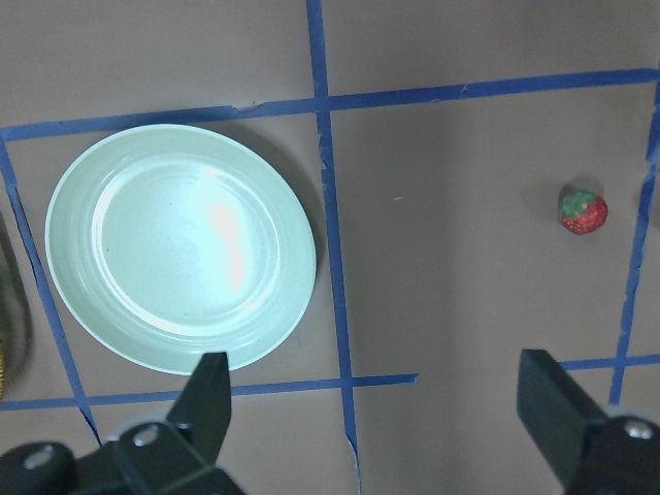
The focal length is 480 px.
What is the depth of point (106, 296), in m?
0.379
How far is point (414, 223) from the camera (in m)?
0.369
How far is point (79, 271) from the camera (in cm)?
36.8
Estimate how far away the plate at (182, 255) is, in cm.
34.9
